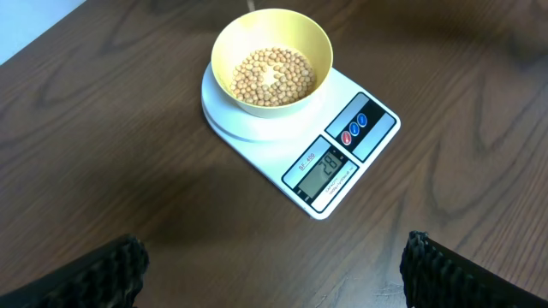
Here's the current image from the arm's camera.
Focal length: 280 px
Operator: camera to the spot at (461, 207) distance pls
(Unit: m) Return JSON.
Robot: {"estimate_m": 0.292}
Operator: Is the bowl at pixel (272, 60) out past 0.7m from the camera? Return JSON.
Robot: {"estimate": false}
Operator: How far is the spot at (218, 221) from where the picture was taken, in m? Return JSON.
Robot: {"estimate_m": 0.298}
Operator: Which sits in front relative to the camera, the spot at (199, 23) or the spot at (294, 288)? Return JSON.
Robot: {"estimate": "spot at (294, 288)"}
Operator: Checking: how far is the spot at (392, 131) from my camera right now, in m? Return JSON.
Robot: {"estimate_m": 0.310}
Operator: Could you estimate how far the spot at (506, 210) is from the camera, in m? Return JSON.
Robot: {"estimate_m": 0.289}
Operator: Checking: how far is the spot at (516, 174) from the bowl at pixel (272, 60), in m? Return JSON.
Robot: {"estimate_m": 0.296}
